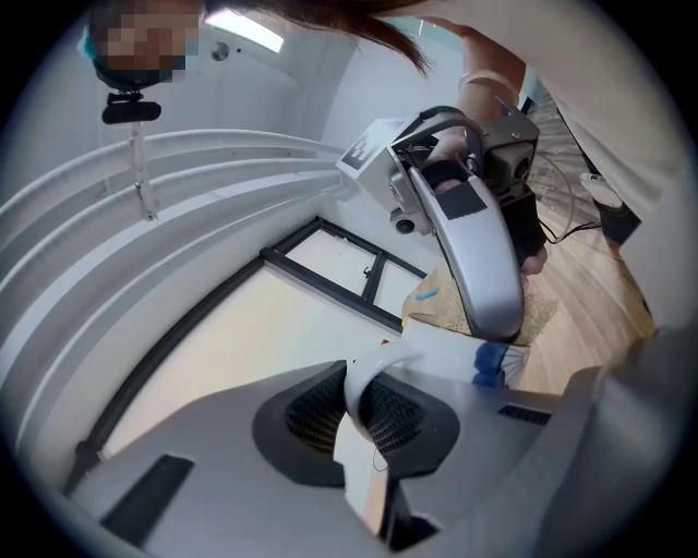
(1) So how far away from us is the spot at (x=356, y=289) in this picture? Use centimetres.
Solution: I'd say 130.8 centimetres.
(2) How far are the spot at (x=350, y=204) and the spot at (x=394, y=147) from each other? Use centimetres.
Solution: I'd say 173.9 centimetres.
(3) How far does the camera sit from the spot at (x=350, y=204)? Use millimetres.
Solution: It's about 1660 millimetres away.
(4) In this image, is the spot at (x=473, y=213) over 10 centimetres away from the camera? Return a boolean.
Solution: False
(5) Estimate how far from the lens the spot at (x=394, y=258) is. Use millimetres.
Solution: The spot at (x=394, y=258) sits about 1694 millimetres away.
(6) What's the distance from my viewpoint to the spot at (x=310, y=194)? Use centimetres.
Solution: Estimated at 153.8 centimetres.
